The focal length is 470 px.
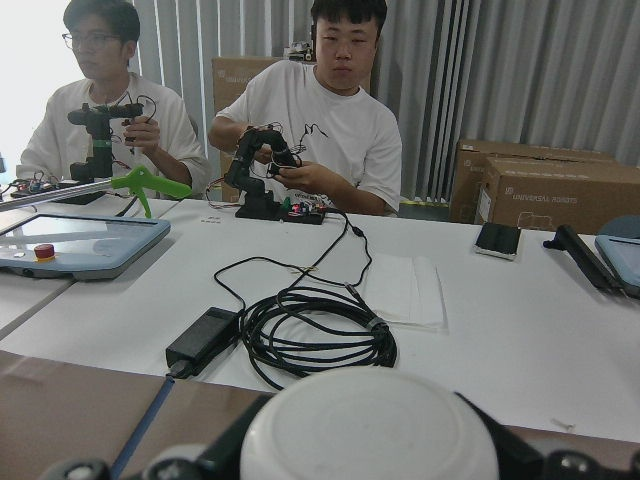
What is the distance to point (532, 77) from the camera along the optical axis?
291.9 centimetres

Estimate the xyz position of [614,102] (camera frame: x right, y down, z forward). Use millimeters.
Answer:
(1832, -862, 2900)

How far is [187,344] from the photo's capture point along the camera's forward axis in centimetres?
58.1

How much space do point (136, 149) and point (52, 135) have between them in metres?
0.400

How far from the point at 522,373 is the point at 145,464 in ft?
1.510

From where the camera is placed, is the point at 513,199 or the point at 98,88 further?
the point at 513,199

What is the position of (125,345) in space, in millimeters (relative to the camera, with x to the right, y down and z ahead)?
(-263, 141, 622)

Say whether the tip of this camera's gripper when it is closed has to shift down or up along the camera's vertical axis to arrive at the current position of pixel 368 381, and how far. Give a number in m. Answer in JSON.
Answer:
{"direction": "up", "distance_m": 0.020}

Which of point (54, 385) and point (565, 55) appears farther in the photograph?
point (565, 55)

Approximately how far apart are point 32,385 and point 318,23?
1.118m

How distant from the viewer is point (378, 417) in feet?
0.366

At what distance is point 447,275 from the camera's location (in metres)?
0.829

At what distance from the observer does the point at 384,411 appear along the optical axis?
11.3cm

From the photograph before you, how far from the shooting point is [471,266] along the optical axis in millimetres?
866

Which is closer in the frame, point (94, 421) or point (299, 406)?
point (299, 406)

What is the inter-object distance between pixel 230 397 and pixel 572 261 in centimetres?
74.5

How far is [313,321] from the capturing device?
2.140 feet

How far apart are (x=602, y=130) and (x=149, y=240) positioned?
121.35 inches

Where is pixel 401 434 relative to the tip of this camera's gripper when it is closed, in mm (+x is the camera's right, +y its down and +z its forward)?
(6, -13, -54)

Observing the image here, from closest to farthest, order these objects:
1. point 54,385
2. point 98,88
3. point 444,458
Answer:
point 444,458 < point 54,385 < point 98,88

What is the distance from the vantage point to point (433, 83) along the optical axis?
2.979m

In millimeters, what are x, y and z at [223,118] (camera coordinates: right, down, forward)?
(-308, -379, 1451)

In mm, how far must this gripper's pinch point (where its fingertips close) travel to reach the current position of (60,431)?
350

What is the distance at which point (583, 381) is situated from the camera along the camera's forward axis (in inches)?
23.09

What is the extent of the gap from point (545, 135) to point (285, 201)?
257.1 cm

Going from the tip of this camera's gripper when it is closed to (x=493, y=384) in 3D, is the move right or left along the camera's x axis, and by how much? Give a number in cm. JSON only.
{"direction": "right", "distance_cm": 20.1}

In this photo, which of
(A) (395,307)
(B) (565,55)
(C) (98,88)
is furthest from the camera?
(B) (565,55)
